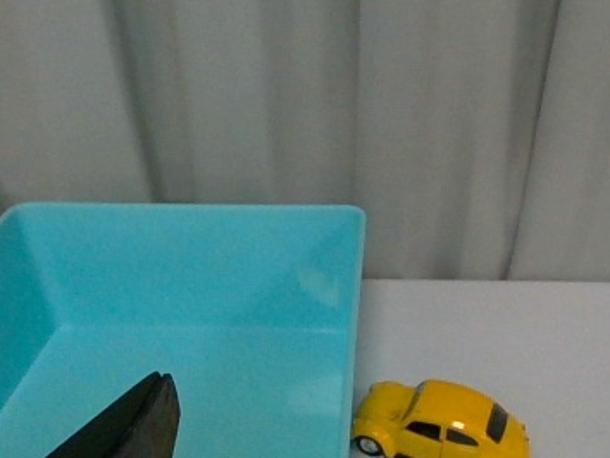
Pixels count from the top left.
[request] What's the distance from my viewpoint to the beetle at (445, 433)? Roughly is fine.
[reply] Approximately 39 cm.
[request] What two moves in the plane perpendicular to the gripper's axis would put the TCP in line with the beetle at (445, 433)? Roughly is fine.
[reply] The in-plane displacement from the gripper axis to the beetle at (445, 433) amounts to 3 cm to the right and 22 cm down.
